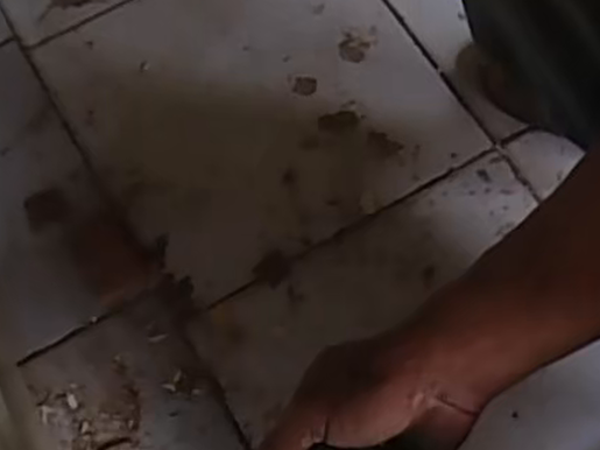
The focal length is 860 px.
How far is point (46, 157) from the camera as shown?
0.781 metres

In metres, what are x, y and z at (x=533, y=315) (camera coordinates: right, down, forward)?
(0.112, 0.043, 0.412)

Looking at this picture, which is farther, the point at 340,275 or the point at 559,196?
the point at 340,275

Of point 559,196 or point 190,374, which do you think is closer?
point 559,196

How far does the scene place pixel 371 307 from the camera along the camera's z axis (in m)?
0.703

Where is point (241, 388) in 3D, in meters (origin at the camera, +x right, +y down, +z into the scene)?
(-0.047, 0.132, 0.690)

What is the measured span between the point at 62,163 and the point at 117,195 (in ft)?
0.190

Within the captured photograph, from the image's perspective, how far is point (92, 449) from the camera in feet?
2.205

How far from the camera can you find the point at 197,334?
0.709 metres

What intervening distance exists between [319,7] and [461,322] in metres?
0.487

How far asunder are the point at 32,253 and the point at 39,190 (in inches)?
2.31

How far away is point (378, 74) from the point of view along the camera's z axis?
0.808 m

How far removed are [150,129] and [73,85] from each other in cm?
9.4

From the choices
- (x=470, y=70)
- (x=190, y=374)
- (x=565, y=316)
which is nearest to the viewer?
(x=565, y=316)

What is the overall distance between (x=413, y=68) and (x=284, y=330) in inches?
10.93

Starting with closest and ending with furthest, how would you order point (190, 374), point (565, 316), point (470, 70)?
1. point (565, 316)
2. point (190, 374)
3. point (470, 70)

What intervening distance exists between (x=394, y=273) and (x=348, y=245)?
0.050 m

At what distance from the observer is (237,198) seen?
0.767 metres

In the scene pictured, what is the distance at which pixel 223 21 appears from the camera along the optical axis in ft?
2.732

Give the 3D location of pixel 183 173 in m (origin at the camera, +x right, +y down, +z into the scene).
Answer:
(-0.104, -0.046, 0.779)

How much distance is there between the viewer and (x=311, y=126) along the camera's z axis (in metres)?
0.789

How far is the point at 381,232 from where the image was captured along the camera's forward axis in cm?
74.0
